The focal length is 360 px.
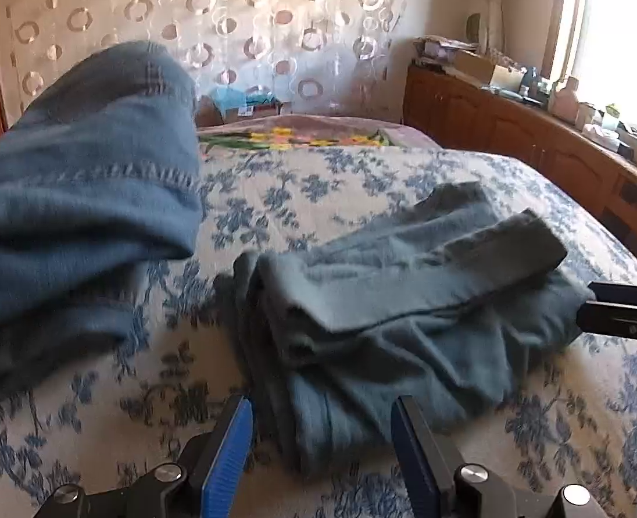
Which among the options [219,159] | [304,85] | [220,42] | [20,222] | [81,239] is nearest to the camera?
[20,222]

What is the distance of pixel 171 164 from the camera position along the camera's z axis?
176 millimetres

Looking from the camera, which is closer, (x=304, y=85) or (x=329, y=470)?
(x=329, y=470)

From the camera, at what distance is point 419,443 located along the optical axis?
0.264 ft

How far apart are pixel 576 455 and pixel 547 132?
1.589 metres

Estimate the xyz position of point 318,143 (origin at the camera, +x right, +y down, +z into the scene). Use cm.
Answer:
(0.0, -40.2, 121.3)

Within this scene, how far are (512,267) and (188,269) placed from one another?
0.641 ft

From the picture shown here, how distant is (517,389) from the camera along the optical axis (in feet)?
0.531

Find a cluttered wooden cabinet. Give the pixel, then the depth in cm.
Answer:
(534, 143), 136.7 cm

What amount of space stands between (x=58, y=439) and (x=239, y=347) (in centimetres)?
10.6

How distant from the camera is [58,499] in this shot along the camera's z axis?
0.053 meters

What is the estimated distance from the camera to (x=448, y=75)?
181.4 cm

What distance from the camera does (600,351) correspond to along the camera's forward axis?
18.8cm

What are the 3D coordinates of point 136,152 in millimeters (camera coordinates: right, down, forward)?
(-91, -57, 162)

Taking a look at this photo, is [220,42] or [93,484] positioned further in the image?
[220,42]

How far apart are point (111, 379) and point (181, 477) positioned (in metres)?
0.114

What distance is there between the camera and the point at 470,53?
1.657 metres

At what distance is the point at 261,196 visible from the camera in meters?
0.291
